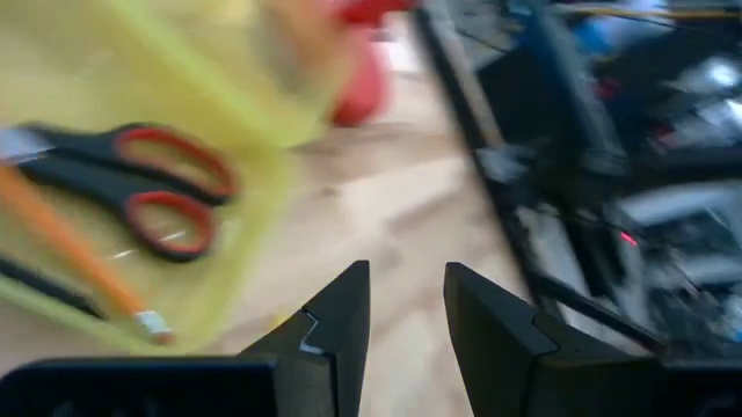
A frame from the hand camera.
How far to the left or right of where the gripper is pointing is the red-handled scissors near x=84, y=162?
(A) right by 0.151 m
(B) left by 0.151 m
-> B
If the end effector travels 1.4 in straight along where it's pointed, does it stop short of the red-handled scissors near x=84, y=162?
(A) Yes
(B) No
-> A
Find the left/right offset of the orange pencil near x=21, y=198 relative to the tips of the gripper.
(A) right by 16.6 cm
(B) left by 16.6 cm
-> B
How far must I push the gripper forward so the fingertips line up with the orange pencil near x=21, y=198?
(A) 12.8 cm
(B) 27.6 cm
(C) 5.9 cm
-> C
